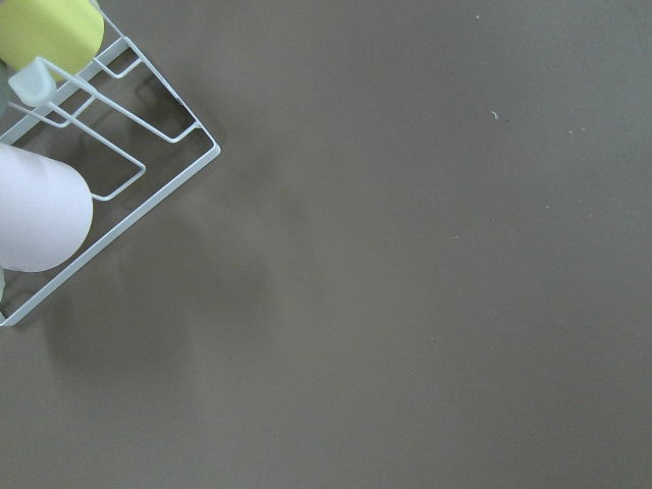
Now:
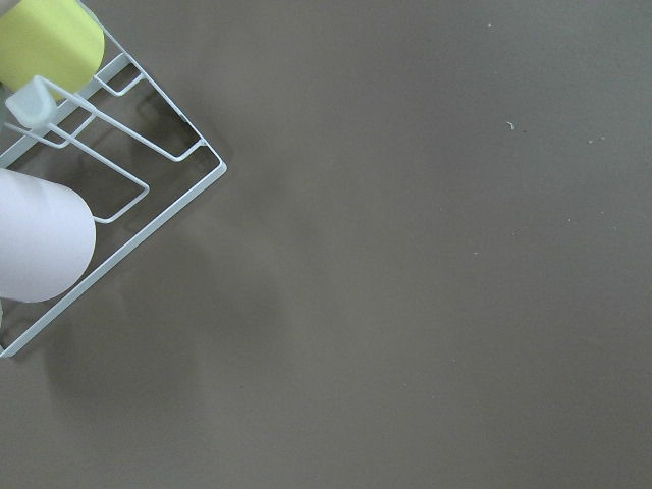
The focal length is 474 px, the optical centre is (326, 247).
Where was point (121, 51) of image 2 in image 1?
[120, 35]
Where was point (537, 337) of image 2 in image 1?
[512, 318]
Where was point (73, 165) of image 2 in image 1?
[74, 145]
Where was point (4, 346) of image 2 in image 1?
[6, 316]
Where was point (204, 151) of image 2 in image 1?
[198, 133]
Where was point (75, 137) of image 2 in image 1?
[76, 117]
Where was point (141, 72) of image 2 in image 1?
[139, 56]
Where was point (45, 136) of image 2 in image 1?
[47, 115]
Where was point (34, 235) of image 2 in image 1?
[34, 208]
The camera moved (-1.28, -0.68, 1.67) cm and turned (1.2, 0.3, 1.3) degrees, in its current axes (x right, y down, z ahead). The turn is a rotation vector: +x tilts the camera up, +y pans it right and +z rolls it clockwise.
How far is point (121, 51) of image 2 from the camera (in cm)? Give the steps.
In image 1: (120, 35)
Lens distortion: small
Without the rotation = (120, 35) rotated by (-1.2, -0.3, -1.3) degrees = (114, 51)
Parallax in x = 114 − 121 = -7 px, too small to triangulate
Depth by eye ≈ 41.2 cm
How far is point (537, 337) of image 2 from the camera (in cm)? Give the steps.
In image 1: (512, 318)
Lens distortion: small
Without the rotation = (512, 318) rotated by (-1.2, -0.3, -1.3) degrees = (511, 324)
Parallax in x = 511 − 537 = -26 px
Pixels from centre = 511 − 326 = 185 px
Depth = (focal length × move right − pixels from centre × move ahead) ÷ parallax = (474 × (-1.28) − 185 × 1.67) ÷ (-26) = (-606.72 − 308.95) ÷ (-26) = -915.67 ÷ (-26) = 35.2 cm
